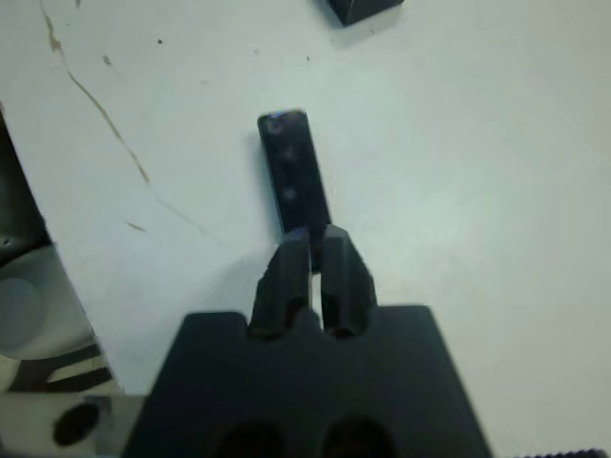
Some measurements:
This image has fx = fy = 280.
I want the one farther from the camera, the point at <557, 124> or the point at <31, 98>.
(1) the point at <557, 124>
(2) the point at <31, 98>
1

I want the one farther from the camera, the point at <322, 113> or the point at <112, 220>.
(1) the point at <322, 113>
(2) the point at <112, 220>
1

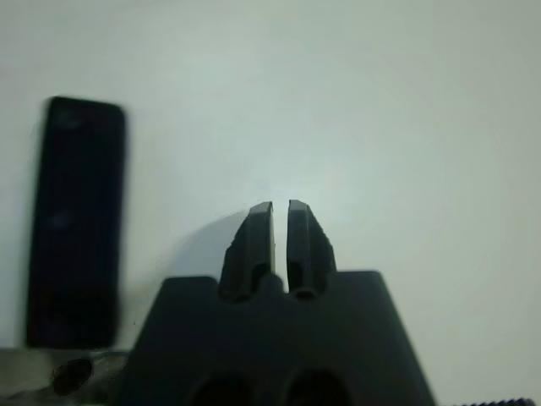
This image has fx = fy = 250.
I want the one farther from the camera, the point at <328, 46> or the point at <31, 369>.
(1) the point at <328, 46>
(2) the point at <31, 369>
1

I want the one farther from the camera, the point at <365, 349> or the point at <434, 104>.
(1) the point at <434, 104>
(2) the point at <365, 349>
1

